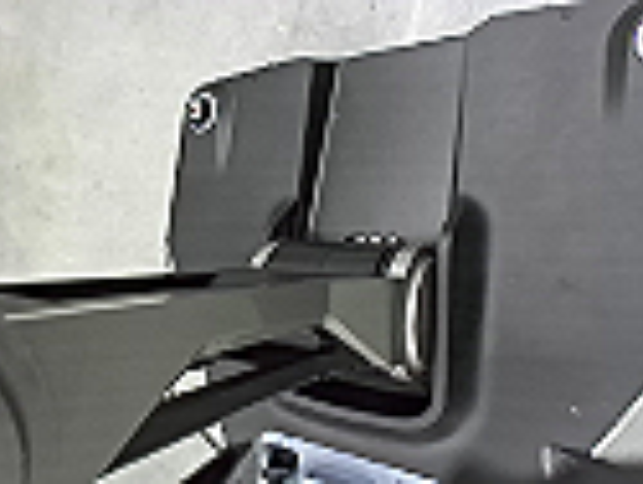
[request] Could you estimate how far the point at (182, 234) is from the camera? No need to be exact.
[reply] 668 mm or so.
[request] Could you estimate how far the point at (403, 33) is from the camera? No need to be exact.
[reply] 793 mm or so.
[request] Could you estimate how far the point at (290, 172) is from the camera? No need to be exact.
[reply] 572 mm or so.
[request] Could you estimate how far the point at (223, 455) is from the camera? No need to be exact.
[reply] 120 mm or so.
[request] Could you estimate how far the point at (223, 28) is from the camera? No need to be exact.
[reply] 1011 mm or so.
